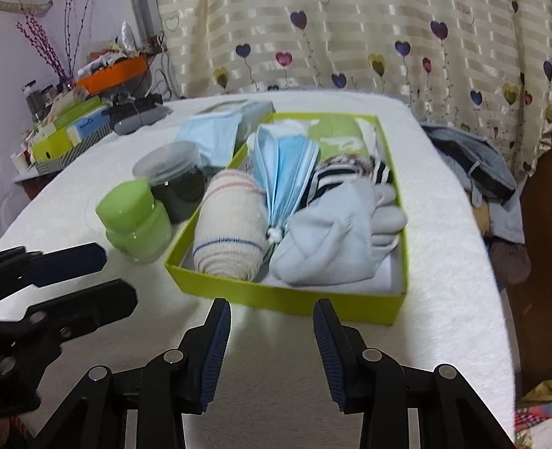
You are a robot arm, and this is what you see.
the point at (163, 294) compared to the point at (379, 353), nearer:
The point at (379, 353)
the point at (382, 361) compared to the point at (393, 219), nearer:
The point at (382, 361)
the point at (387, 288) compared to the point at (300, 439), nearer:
The point at (300, 439)
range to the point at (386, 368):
0.066 m
